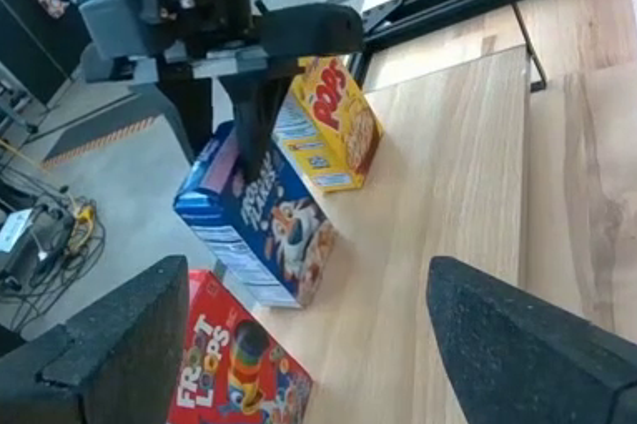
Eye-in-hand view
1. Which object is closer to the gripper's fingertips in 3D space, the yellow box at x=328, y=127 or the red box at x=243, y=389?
the red box
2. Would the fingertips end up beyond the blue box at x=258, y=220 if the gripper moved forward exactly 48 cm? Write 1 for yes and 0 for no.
1
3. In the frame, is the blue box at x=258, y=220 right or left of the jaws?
left
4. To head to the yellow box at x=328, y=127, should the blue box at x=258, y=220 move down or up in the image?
up
